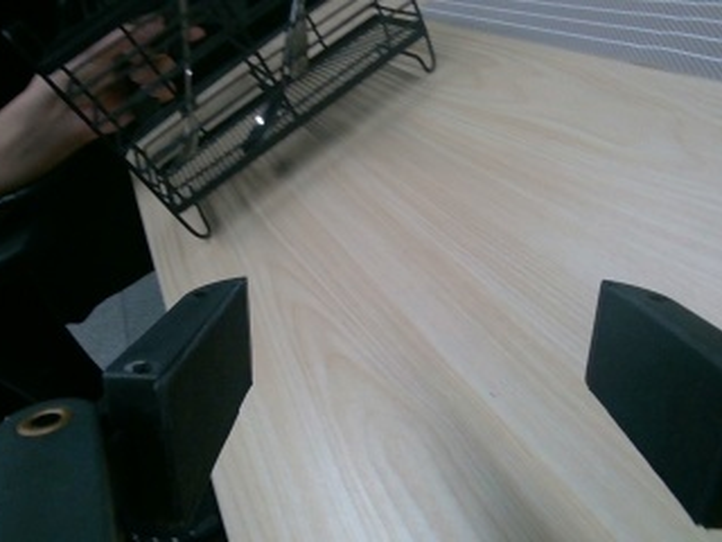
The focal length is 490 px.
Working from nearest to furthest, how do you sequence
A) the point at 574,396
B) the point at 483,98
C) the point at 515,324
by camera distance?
the point at 574,396
the point at 515,324
the point at 483,98

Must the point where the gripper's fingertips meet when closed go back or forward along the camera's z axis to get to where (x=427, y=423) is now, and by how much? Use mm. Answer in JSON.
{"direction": "forward", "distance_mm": 61}

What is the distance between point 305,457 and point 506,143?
0.589 feet

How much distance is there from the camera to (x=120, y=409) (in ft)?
0.215

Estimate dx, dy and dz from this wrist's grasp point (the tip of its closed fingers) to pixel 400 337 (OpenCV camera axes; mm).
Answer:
(5, 21, 92)

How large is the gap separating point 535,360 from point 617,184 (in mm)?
87

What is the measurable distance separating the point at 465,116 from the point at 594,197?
0.107m

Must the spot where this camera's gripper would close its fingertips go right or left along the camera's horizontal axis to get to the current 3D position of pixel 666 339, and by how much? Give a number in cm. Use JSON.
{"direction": "right", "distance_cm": 3.8}

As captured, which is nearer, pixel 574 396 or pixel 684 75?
pixel 574 396

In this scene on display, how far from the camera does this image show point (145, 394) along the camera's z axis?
2.53 inches

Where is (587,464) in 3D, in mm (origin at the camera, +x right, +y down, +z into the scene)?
(66, 57, 141)

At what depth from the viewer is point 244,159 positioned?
1.011 feet

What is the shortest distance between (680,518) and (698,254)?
8.8 cm

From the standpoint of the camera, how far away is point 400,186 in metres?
0.270

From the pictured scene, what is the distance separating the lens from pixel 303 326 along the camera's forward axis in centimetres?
23.4

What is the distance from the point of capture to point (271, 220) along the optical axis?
31.0cm

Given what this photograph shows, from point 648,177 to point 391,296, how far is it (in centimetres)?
11.7

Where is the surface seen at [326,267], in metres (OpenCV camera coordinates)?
(-0.018, -0.002, 0.255)

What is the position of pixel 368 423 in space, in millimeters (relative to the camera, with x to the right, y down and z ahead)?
(3, 57, 184)

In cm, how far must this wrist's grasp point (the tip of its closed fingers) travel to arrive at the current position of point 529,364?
7.9

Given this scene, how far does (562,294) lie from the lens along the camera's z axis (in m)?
0.180

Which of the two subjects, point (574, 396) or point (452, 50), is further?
point (452, 50)

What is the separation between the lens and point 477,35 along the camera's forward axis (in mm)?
342

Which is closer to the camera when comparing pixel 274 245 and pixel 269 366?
pixel 269 366

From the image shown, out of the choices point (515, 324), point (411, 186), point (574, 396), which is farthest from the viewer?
point (411, 186)

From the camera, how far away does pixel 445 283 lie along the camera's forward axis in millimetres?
211

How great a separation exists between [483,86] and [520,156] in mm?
79
